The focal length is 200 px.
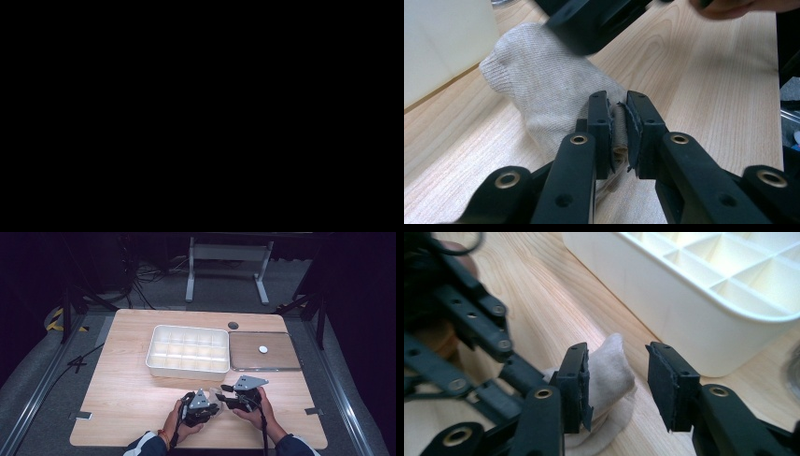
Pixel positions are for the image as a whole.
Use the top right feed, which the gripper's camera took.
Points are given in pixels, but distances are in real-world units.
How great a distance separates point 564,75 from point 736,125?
13.6 cm

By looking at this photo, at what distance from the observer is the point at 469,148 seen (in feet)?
0.390

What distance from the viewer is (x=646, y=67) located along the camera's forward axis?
178 millimetres

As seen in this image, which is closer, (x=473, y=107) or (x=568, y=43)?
(x=568, y=43)

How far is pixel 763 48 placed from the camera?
8.50 inches

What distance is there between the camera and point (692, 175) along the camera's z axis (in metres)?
0.050

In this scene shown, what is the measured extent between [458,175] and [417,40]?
77 mm

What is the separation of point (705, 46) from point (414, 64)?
23.6cm

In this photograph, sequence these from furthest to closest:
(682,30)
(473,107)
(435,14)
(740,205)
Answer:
(682,30), (473,107), (435,14), (740,205)

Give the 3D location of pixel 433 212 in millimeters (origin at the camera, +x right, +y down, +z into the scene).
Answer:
(-83, 49, 99)

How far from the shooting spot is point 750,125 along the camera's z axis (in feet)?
0.505

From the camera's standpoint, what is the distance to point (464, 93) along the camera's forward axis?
0.462ft

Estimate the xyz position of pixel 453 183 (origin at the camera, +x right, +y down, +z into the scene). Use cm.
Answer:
(-7.9, 3.8, 10.7)

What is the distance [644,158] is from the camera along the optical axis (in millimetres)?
73

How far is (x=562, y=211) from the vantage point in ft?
0.140

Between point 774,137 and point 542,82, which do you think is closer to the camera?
point 542,82

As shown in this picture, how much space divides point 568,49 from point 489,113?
0.078 meters
